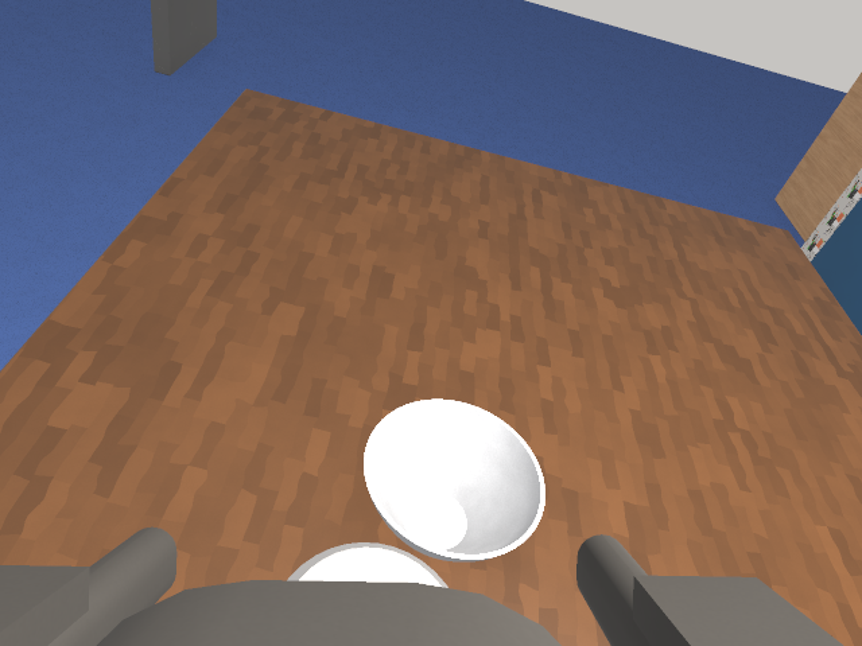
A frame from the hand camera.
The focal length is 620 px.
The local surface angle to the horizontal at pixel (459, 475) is 56 degrees.
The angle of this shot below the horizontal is 40 degrees.
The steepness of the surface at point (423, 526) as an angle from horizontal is 0 degrees.
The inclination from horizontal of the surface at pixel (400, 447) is 60 degrees.
